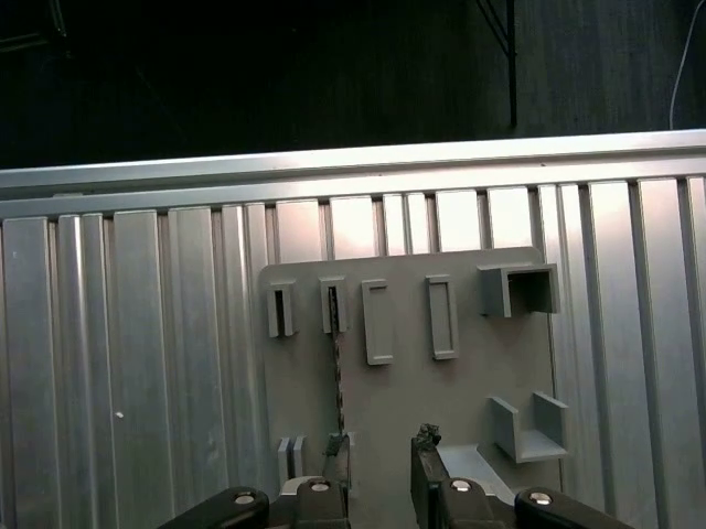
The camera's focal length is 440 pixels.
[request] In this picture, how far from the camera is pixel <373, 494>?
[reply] Close to 31.4 cm.
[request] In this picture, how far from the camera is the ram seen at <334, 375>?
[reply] Close to 31.1 cm.
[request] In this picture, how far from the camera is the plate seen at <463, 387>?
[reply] Close to 31.8 cm.
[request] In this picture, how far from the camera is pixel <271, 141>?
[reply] Close to 116.7 cm.
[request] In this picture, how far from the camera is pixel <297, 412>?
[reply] Close to 31.3 cm.
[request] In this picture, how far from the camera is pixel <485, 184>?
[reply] Close to 33.2 cm.
